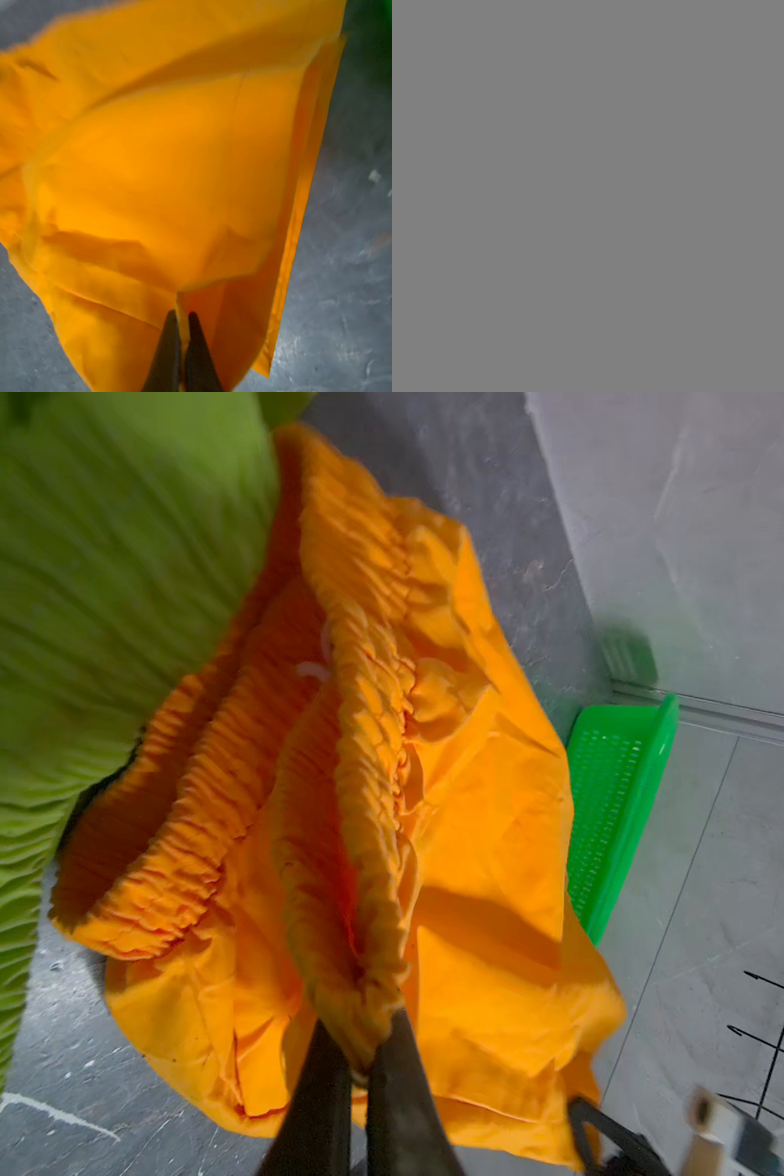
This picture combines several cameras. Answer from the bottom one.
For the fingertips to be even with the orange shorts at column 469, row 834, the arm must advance 15.3 centimetres.
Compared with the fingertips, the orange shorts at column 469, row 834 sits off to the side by 6.6 centimetres to the right.
